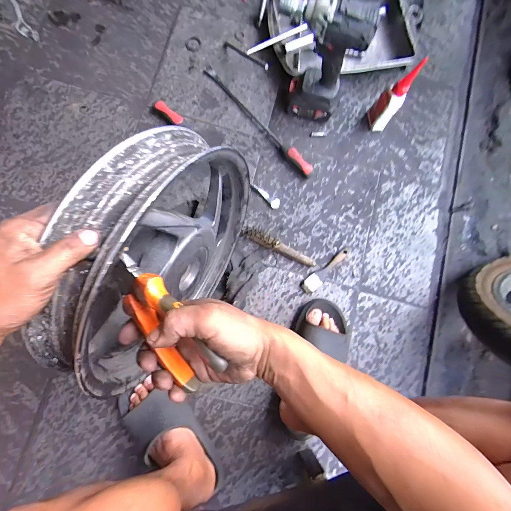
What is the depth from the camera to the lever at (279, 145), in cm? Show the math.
Edges: (205, 69), (310, 174)
True size across the line of sight: about 35.6 cm
Size in pixels = sqrt((310 - 205)^2 + (174 - 69)^2) = 148 px
Focal length: about 280 px
Distance from the camera = focal length * true size / size in pixels = 280 * 35.6 / 148 = 67.4 cm
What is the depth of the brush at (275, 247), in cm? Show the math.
Edges: (243, 229), (315, 264)
True size across the line of sight: about 18.3 cm
Size in pixels = sqrt((315 - 243)^2 + (264 - 229)^2) = 80 px
Distance from the camera = focal length * true size / size in pixels = 280 * 18.3 / 80 = 64.0 cm
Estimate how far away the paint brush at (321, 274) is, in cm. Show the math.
Edges: (303, 291), (349, 250)
True size across the line of sight: about 14.2 cm
Size in pixels = sqrt((349 - 303)^2 + (291 - 250)^2) = 62 px
Distance from the camera = focal length * true size / size in pixels = 280 * 14.2 / 62 = 64.1 cm
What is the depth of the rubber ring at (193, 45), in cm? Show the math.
Edges: (184, 44), (201, 44)
True size across the line of sight: about 4.2 cm
Size in pixels = 201 - 184 = 17 px
Distance from the camera = focal length * true size / size in pixels = 280 * 4.2 / 17 = 69.2 cm
